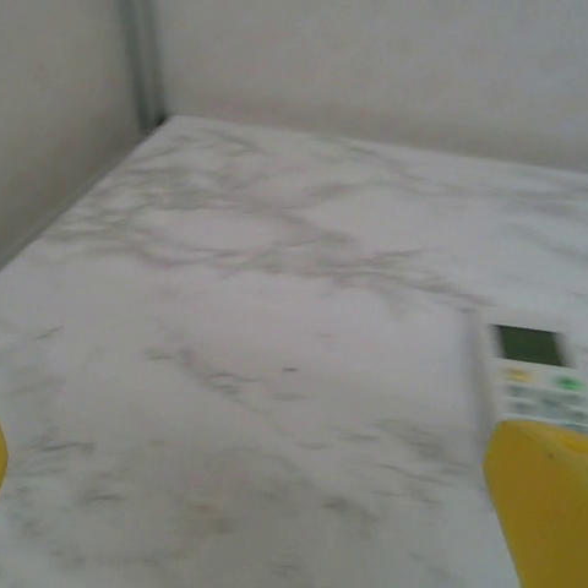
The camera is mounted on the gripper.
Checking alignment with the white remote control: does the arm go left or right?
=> Right.
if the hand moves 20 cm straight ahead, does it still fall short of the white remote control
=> No.
